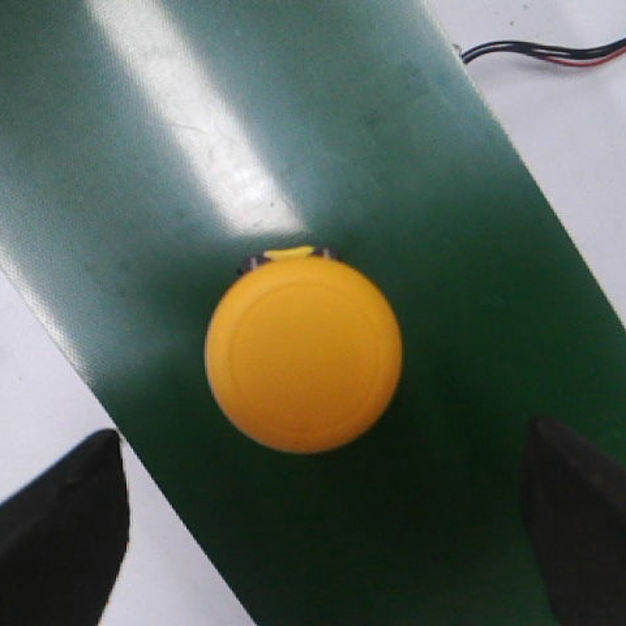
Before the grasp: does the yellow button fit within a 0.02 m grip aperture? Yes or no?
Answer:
No.
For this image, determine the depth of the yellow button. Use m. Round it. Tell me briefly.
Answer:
The yellow button sits about 0.14 m away.
